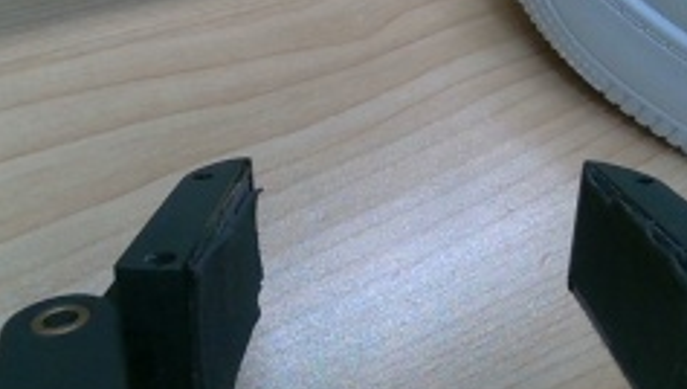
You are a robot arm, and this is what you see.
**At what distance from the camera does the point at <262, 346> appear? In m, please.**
about 0.130 m

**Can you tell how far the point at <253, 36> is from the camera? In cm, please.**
about 17.6 cm

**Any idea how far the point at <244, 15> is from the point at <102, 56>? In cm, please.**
about 4.0 cm

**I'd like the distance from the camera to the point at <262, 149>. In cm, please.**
about 15.6 cm

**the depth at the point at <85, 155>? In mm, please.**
about 148 mm

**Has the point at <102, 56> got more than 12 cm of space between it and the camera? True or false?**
true

